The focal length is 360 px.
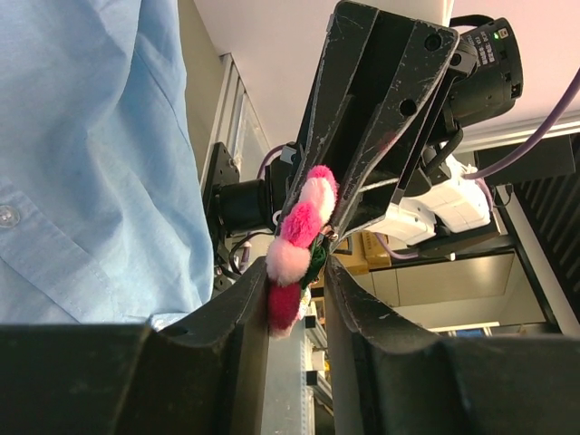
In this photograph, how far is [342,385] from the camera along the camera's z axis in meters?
0.084

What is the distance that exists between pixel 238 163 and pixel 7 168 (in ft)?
1.230

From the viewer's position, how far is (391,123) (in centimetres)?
16.2

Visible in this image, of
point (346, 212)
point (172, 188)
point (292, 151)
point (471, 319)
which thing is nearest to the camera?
point (346, 212)

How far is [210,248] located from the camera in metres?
0.332

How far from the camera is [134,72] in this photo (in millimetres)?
281

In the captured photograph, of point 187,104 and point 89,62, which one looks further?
point 187,104

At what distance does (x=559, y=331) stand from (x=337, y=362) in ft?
14.688

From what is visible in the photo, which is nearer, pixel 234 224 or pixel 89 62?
pixel 89 62

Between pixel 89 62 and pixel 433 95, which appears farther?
pixel 89 62

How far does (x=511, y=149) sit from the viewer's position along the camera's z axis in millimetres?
763

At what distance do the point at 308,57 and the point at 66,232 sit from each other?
1.715ft

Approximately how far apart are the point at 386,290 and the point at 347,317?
4.380m

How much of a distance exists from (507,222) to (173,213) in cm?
466.5

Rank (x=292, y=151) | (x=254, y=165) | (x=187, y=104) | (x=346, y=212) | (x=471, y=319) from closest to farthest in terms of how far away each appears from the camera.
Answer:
(x=346, y=212) < (x=292, y=151) < (x=187, y=104) < (x=254, y=165) < (x=471, y=319)

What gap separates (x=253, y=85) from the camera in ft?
2.174

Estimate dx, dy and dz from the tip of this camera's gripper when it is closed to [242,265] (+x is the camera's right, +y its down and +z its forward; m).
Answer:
(-0.074, 0.048, 0.347)

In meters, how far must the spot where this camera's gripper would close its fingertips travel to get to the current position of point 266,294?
0.036

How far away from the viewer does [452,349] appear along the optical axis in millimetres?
33

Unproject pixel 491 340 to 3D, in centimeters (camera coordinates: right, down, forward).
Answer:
(1.8, 1.1, 3.3)

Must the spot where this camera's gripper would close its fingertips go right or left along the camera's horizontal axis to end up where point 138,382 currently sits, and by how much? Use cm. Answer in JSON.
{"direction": "left", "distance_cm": 1.6}

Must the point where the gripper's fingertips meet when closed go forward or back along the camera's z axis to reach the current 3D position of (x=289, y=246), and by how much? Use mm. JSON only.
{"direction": "back", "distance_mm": 33}

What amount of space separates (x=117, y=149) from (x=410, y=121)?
8.44 inches

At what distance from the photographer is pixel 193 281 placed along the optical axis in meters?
0.320

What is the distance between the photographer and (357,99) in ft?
0.598

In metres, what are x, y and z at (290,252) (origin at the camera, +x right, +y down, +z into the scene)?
(-0.001, 0.011, 0.115)

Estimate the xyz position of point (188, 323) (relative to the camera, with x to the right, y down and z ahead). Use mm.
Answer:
(-24, 23, 78)
